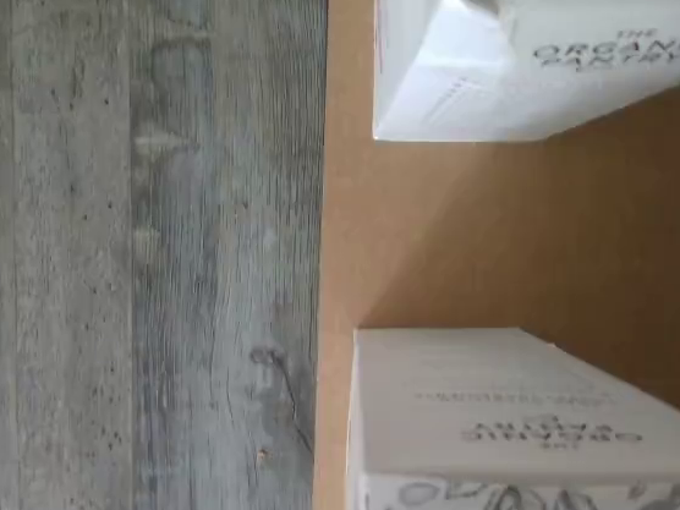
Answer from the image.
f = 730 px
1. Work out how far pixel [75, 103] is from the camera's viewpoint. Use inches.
about 13.9 inches
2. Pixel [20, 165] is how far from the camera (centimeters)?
about 35.4 centimeters
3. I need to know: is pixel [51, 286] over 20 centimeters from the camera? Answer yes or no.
yes
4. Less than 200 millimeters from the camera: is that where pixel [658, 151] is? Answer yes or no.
no
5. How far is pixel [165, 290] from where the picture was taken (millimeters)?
about 359 millimeters
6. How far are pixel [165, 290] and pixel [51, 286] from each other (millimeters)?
about 54 millimeters
